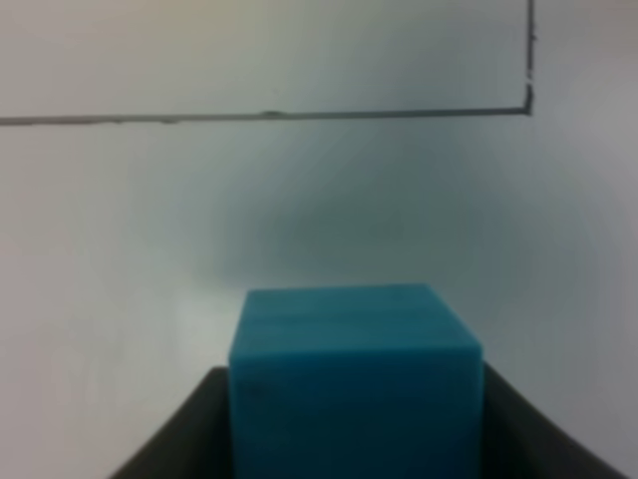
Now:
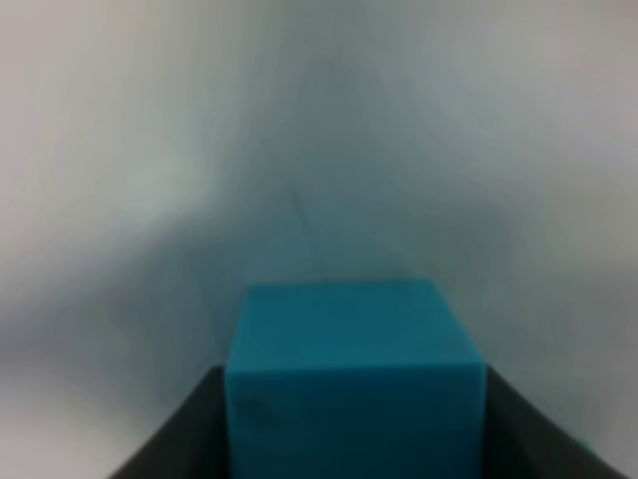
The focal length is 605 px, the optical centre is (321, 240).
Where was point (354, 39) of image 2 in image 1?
[240, 240]
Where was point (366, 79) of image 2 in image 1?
[245, 260]
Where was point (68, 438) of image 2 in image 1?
[60, 430]
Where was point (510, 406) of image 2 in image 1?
on the gripper
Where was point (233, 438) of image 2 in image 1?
on the gripper
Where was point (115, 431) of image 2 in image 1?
[85, 431]
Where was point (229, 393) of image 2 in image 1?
on the gripper
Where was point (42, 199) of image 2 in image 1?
[73, 299]
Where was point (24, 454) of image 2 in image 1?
[35, 435]
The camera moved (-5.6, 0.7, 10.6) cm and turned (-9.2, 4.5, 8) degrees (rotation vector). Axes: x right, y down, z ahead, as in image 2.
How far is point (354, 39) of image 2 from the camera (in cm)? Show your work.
Same point in image 1: (240, 240)
Lens distortion: small
Corrected for the turn = (240, 240) rotated by (9.2, -4.5, -8) degrees = (184, 157)
Parallax in x = 184 − 354 = -170 px
Pixels from centre = 184 − 321 = -137 px
Depth = (focal length × move right − pixels from centre × move ahead) ÷ parallax = (605 × (-5.6) − (-137) × 10.6) ÷ (-170) = (-3388 − (-1452.2)) ÷ (-170) = -1935.8 ÷ (-170) = 11.4 cm
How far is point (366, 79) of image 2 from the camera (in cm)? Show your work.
Same point in image 1: (245, 260)
Lens distortion: small
Corrected for the turn = (245, 260) rotated by (9.2, -4.5, -8) degrees = (192, 176)
Parallax in x = 192 − 366 = -174 px
Pixels from centre = 192 − 321 = -129 px
Depth = (focal length × move right − pixels from centre × move ahead) ÷ parallax = (605 × (-5.6) − (-129) × 10.6) ÷ (-174) = (-3388 − (-1367.4)) ÷ (-174) = -2020.6 ÷ (-174) = 11.6 cm
